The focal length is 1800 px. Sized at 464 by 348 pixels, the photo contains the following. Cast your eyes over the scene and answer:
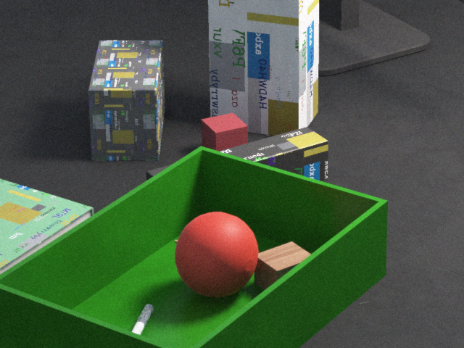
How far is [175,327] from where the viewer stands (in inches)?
59.91

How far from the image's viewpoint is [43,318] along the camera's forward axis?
142.6 centimetres

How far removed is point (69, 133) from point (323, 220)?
37.1 cm

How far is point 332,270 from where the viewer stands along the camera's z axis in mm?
1512

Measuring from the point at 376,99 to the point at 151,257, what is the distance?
41.4cm

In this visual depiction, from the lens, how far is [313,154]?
1.748 meters

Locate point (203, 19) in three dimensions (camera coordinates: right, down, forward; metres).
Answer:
(-0.034, -0.184, 2.146)

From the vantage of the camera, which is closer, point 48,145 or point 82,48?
point 48,145

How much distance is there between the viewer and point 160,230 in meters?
1.637

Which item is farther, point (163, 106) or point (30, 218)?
point (163, 106)

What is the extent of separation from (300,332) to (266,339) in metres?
0.055

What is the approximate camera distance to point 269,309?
4.711 feet

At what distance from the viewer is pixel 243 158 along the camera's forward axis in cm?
171.8

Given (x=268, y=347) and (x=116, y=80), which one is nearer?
(x=268, y=347)

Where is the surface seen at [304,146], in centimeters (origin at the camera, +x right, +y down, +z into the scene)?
(7.0, -2.7, 174.0)

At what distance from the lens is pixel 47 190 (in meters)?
1.757

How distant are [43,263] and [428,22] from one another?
0.785 meters
